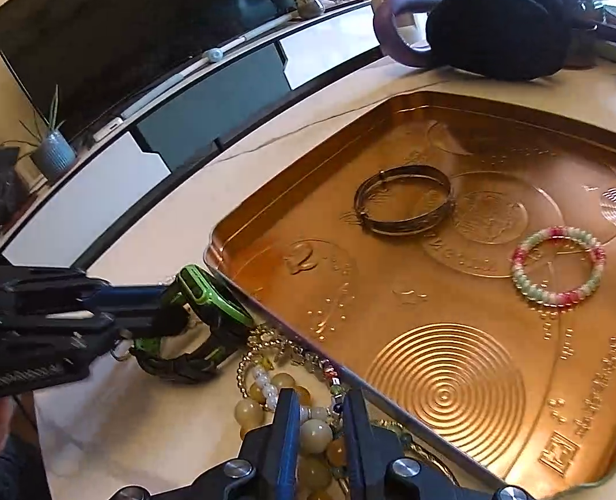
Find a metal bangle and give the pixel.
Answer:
(403, 227)

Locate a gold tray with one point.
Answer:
[443,394]

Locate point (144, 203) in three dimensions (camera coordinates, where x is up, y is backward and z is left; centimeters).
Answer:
(16.9, -108.6, 53.7)

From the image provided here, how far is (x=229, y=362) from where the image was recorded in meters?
0.17

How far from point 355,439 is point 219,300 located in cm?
9.7

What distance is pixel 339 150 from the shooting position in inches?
10.88

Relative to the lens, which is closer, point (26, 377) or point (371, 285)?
point (26, 377)

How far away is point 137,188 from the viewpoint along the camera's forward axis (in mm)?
1050

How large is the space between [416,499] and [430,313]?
0.341 feet

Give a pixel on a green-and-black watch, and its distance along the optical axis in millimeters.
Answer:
[213, 308], 158 millimeters

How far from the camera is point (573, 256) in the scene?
0.14 m

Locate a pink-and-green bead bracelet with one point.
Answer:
[557,232]

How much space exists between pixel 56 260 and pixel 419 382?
1156mm

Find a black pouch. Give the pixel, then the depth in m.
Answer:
(495,37), 0.263 m

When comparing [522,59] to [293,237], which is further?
[522,59]

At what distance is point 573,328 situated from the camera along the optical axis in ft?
0.40

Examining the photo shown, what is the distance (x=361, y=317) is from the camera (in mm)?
166

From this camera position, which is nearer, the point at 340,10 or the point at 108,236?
the point at 108,236

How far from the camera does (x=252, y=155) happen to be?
34.6cm

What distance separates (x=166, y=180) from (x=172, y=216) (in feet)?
2.93

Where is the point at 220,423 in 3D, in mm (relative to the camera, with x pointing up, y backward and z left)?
(-81, -150, 42)

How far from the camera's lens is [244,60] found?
1114 mm
